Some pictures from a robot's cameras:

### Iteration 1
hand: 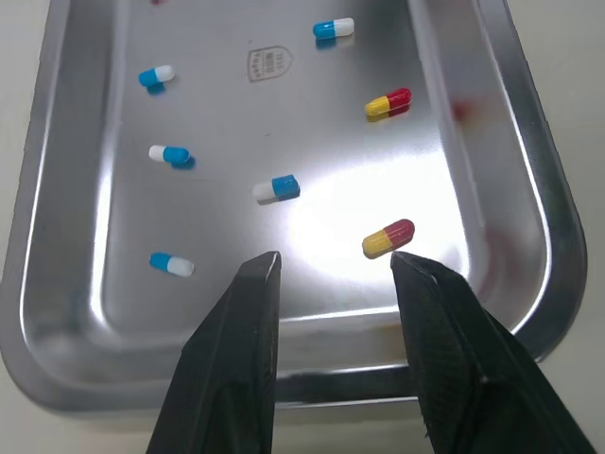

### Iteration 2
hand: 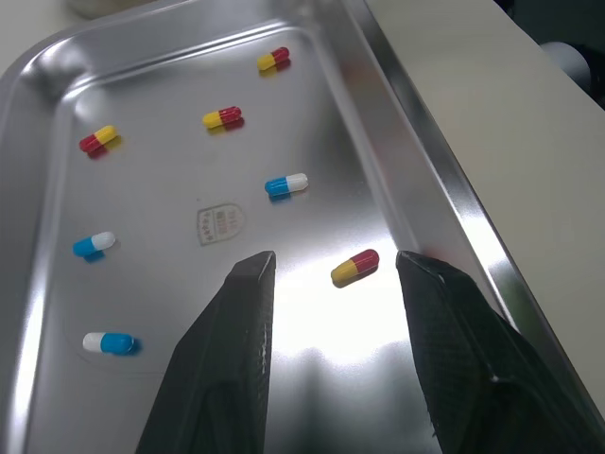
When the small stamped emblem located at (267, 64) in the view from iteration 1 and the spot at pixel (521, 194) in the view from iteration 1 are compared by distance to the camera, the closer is the spot at pixel (521, 194) in the view from iteration 1.
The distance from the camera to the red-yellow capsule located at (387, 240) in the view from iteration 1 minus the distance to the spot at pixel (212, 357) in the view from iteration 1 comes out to 3.1 in.
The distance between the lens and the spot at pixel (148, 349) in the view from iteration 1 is 5.9 in.
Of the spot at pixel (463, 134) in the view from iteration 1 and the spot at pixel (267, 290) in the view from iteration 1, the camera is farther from the spot at pixel (463, 134) in the view from iteration 1.
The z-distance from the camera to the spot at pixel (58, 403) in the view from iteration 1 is 5.1 in.
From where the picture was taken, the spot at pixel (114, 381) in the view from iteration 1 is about 5.1 in away.
